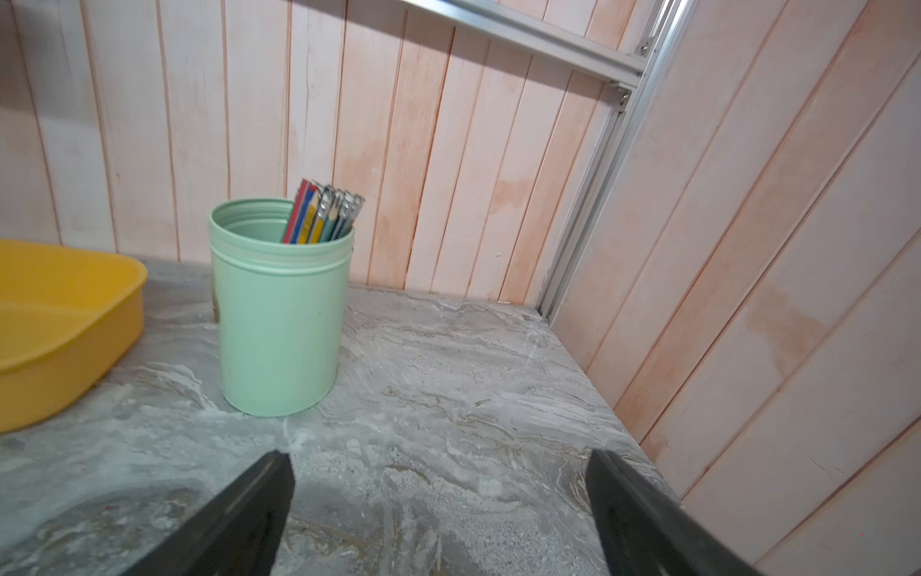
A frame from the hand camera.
Q1. Along the direction of approach, how far does the mint-green pen cup @ (279, 284) lie ahead of the tips? Roughly is fine.
A1. approximately 16 centimetres

Q2. The mint-green pen cup @ (279, 284), left of the hand or right of it?
A2. left

